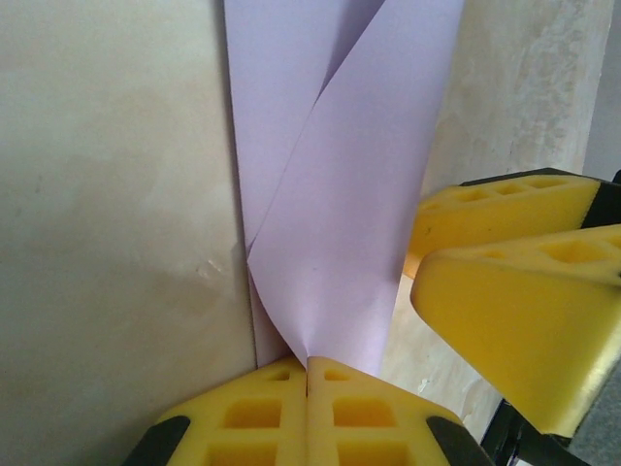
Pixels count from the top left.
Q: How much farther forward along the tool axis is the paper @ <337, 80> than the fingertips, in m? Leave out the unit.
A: 0.016
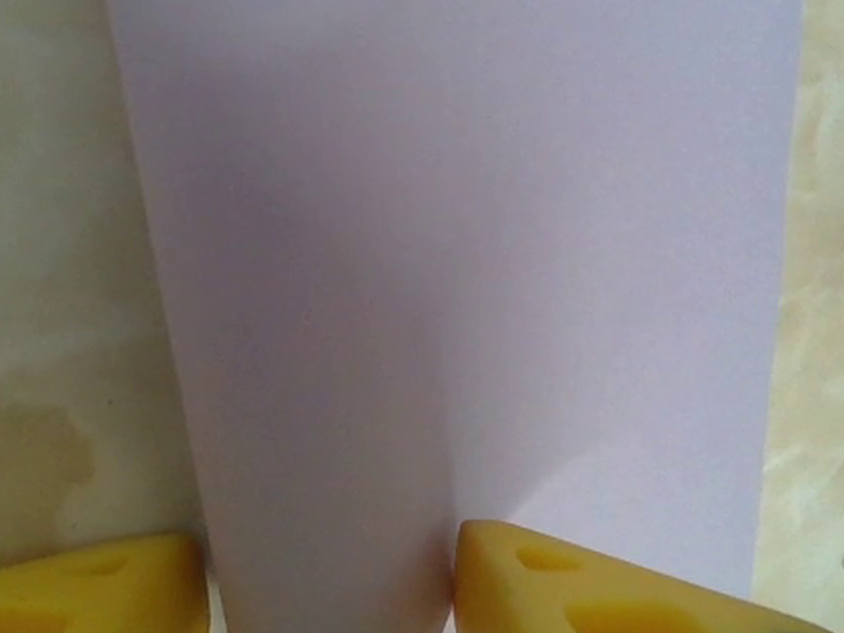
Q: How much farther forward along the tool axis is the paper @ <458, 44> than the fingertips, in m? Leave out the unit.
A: 0.018
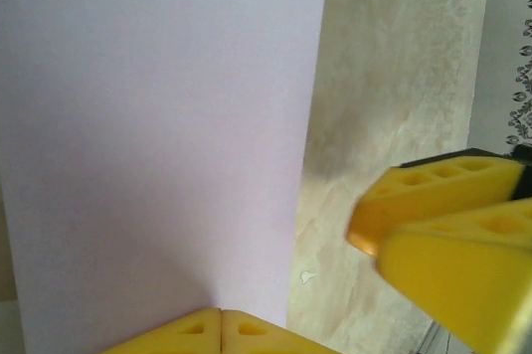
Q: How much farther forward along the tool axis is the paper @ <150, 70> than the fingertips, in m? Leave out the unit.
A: 0.037
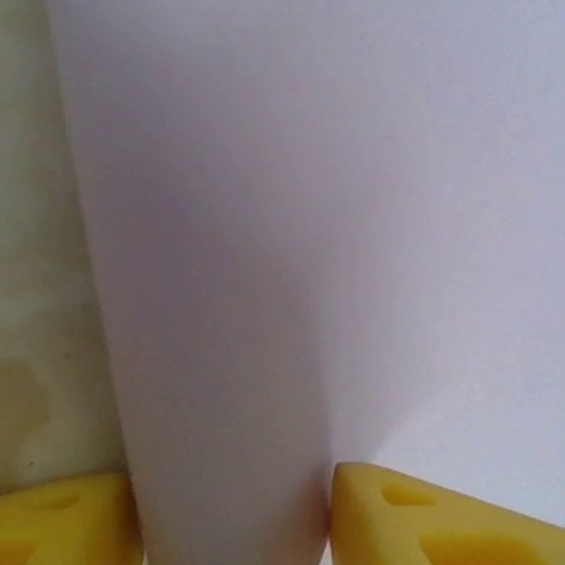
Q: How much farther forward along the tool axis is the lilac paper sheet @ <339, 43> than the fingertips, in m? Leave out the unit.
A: 0.018
